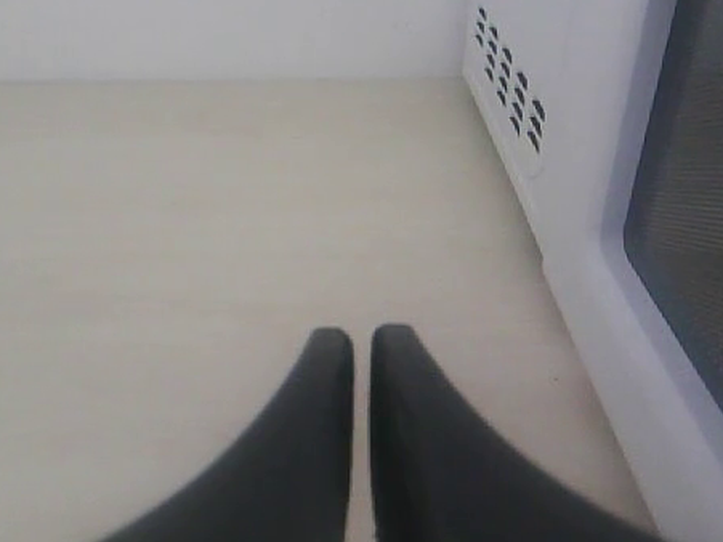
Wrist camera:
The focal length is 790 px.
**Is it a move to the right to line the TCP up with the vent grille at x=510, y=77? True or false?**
true

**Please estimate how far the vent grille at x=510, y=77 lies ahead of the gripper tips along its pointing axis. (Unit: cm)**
approximately 38.8 centimetres

